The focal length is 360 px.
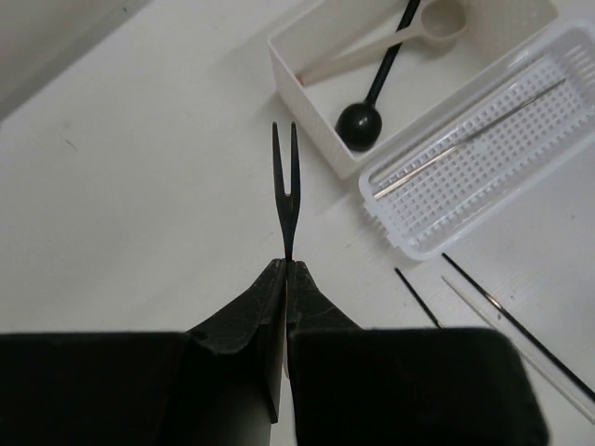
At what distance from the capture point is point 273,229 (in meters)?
0.378

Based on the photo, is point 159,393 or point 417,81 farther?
point 417,81

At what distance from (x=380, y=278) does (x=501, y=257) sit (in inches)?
5.03

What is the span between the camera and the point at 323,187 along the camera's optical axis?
378 mm

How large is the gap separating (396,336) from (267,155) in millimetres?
358

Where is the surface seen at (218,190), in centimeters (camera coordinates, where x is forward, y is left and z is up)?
(37.9, 8.5, 4.0)

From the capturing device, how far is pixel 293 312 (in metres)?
0.090

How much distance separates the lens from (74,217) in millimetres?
379

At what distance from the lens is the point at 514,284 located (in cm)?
37.5

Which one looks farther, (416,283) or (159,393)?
(416,283)

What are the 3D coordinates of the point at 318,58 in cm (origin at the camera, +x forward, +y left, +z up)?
(36.5, -1.8, 17.1)

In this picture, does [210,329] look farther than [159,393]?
Yes

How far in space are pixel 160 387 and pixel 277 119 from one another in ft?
1.213

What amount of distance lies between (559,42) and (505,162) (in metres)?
0.124

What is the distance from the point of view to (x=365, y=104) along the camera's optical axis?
357mm

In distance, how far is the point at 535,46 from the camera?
1.117ft

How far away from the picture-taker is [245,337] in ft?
0.238

